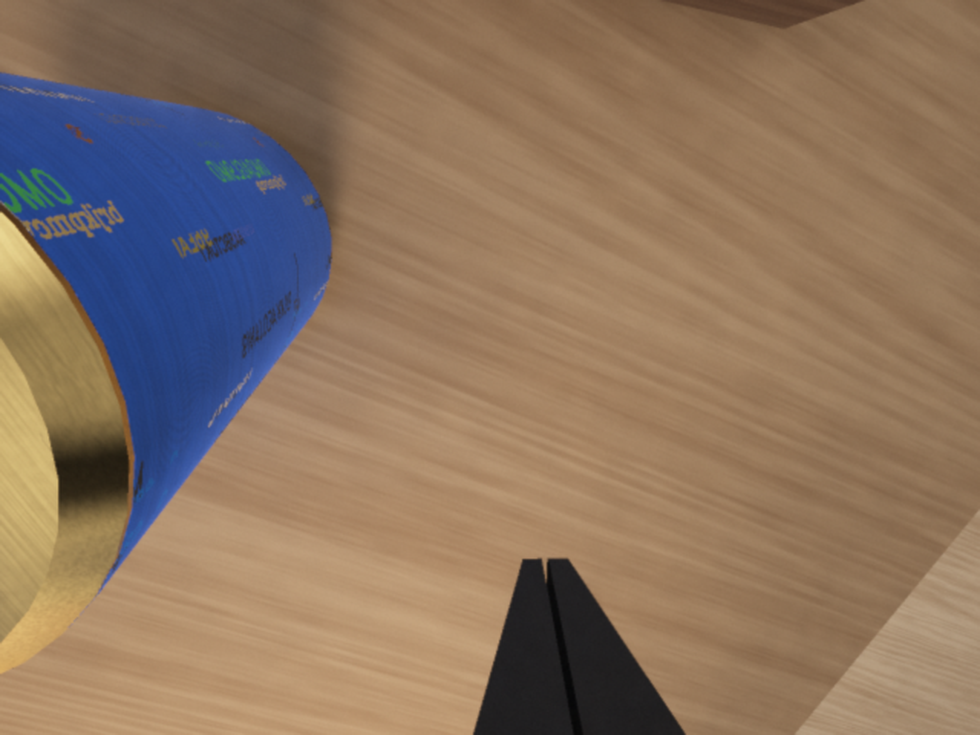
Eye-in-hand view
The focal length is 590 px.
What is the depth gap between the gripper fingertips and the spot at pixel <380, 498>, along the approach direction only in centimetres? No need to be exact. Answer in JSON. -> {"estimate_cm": 9}
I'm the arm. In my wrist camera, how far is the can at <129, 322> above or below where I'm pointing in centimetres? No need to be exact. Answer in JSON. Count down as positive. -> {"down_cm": -5}
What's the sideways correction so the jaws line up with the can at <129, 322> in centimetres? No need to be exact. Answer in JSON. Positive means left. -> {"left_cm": 4}
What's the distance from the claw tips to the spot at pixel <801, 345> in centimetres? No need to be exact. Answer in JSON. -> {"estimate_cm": 14}
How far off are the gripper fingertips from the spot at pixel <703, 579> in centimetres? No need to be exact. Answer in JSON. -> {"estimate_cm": 15}
